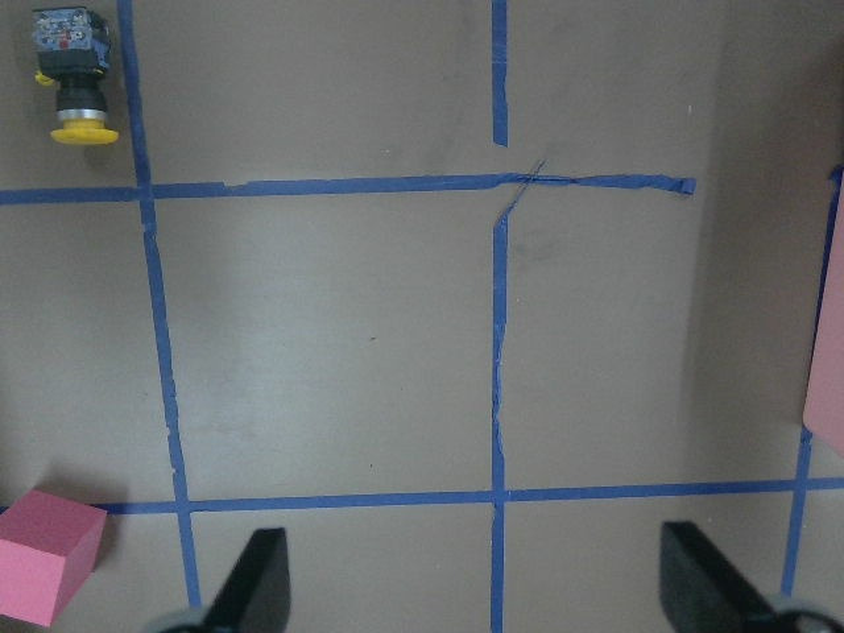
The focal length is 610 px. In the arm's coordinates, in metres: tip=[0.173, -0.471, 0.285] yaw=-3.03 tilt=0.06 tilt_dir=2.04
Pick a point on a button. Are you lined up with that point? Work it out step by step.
Button: at (78, 81)
Going straight down, the gripper lands at: (435, 335)
Gap right in the picture ≈ -0.219 m
Gap up in the picture ≈ 0.172 m
Picture right, in the arm's axes = (cos(yaw), sin(yaw)) = (cos(-3.03), sin(-3.03)) = (-0.994, -0.111)
Picture up, in the arm's axes = (-sin(yaw), cos(yaw)) = (0.111, -0.994)
Move = gap right · picture right + gap up · picture up = -0.219 · (-0.994, -0.111) + 0.172 · (0.111, -0.994) = (0.237, -0.147) m
New position = tip + move = (0.173, -0.471) + (0.237, -0.147) = (0.410, -0.618) m
Length of the move = √(0.237² + (-0.147)²) = 0.279 m
Lined up (within 0.02 m)? 0.279 ≥ 0.02, so no
